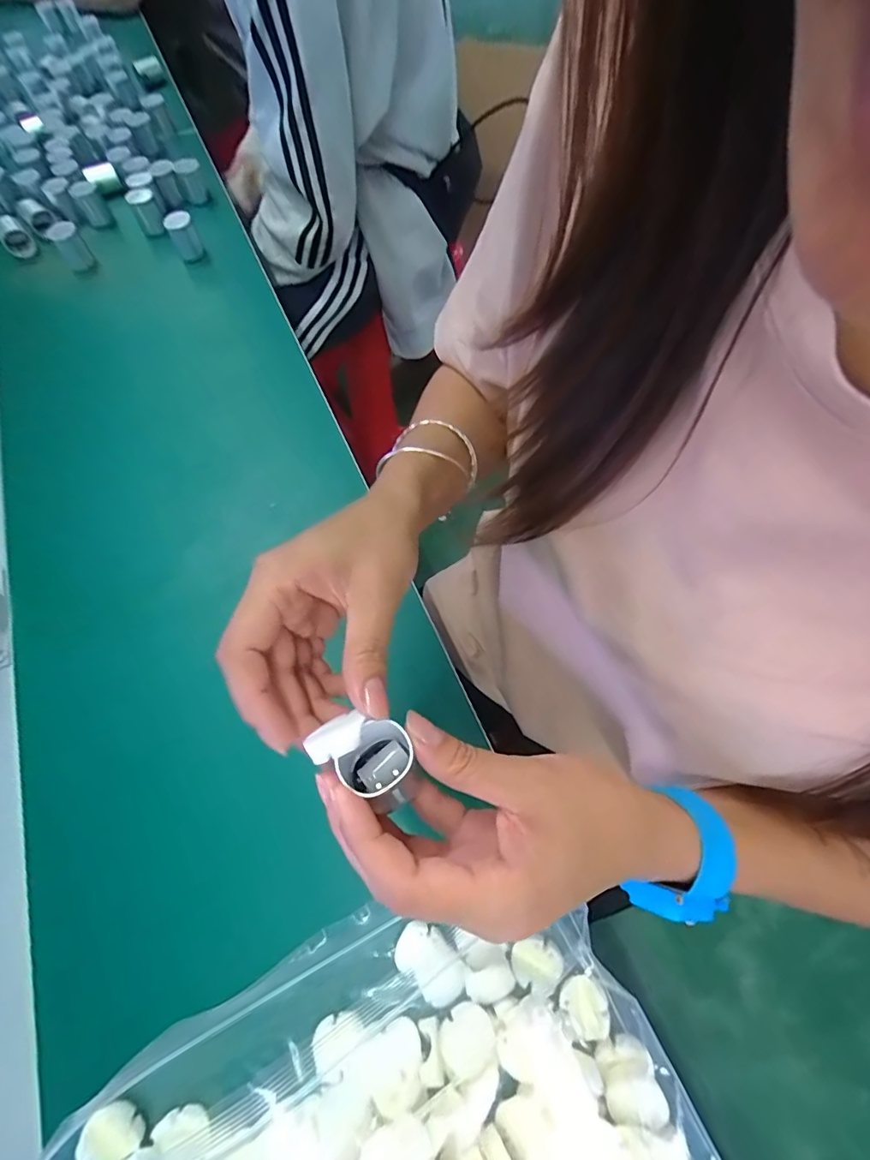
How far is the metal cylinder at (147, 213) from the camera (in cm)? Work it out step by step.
Edge pixels: (134, 189), (161, 236)
Actual size ≈ 6.6 cm
Size in pixels = sqrt((161 - 134)^2 + (236 - 189)^2) = 54 px
Focal length ≈ 480 px
Depth = focal length * actual size / size in pixels = 480 * 6.6 / 54 = 58.7 cm
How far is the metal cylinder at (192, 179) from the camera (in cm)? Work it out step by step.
Edge pixels: (184, 158), (200, 206)
Actual size ≈ 6.3 cm
Size in pixels = sqrt((200 - 184)^2 + (206 - 158)^2) = 51 px
Depth = focal length * actual size / size in pixels = 480 * 6.3 / 51 = 59.3 cm
